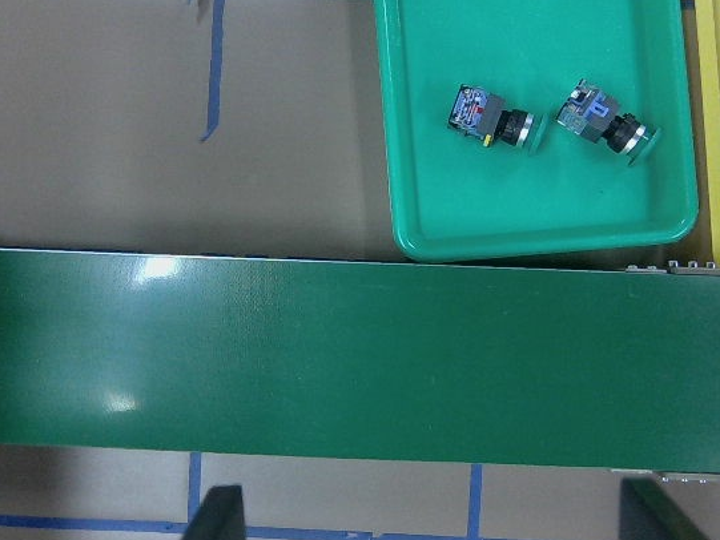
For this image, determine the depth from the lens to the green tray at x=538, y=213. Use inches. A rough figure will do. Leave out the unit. 21
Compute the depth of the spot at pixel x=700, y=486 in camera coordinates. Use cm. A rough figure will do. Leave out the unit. 52
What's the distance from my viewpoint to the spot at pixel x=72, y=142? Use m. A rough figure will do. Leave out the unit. 0.55
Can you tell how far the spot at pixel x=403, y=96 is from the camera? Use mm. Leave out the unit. 528
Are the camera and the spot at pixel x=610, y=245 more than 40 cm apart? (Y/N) Y
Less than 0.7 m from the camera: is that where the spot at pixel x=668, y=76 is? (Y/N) Y
